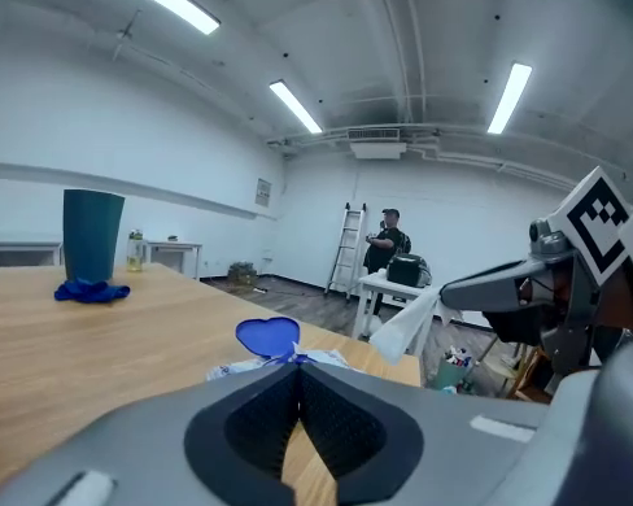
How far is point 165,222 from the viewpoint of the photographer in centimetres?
239.1

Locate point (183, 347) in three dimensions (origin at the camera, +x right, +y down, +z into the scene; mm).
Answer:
(-226, 160, 267)

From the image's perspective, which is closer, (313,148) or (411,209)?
(411,209)

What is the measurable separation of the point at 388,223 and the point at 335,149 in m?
2.366

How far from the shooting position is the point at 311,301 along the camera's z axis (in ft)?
10.599

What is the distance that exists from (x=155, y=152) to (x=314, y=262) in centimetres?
344.0

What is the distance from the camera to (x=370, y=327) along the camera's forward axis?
219.3 cm

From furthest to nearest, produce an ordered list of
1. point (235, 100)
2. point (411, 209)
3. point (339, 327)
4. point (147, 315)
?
point (411, 209)
point (235, 100)
point (339, 327)
point (147, 315)

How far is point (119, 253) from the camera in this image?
1.834 m

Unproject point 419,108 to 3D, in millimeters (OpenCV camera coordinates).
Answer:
(1749, -2412, 2712)

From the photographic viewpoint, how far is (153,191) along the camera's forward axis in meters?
2.154

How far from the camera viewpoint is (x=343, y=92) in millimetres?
2712

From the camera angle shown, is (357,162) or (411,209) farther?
(357,162)

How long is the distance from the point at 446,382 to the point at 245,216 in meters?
3.983

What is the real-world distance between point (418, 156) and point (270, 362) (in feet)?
14.132

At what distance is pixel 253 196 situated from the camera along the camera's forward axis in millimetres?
3859

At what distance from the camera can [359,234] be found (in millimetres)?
3740

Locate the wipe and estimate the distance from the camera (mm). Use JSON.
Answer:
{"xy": [409, 322], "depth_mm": 186}
